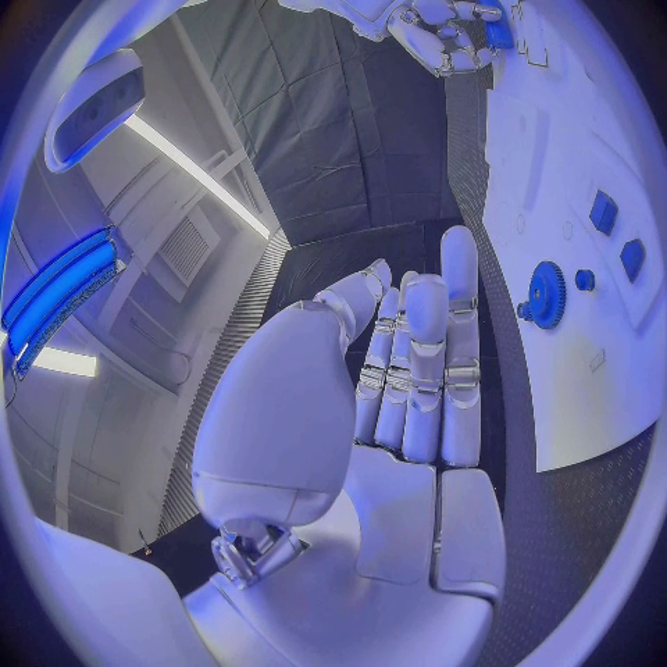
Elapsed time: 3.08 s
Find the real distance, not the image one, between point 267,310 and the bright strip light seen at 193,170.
Close to 1.10 m.
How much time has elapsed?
The elapsed time is 3.08 s.
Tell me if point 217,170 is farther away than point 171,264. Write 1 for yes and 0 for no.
1
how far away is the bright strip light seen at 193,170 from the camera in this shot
The depth is 0.99 m.
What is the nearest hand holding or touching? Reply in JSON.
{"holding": null, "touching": null}
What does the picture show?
A fisheye view of a pale robotic hand with its palm open, beside a white table with several blue parts on it and in front of a dark, creased backdrop.
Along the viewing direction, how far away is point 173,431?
About 1.10 m.
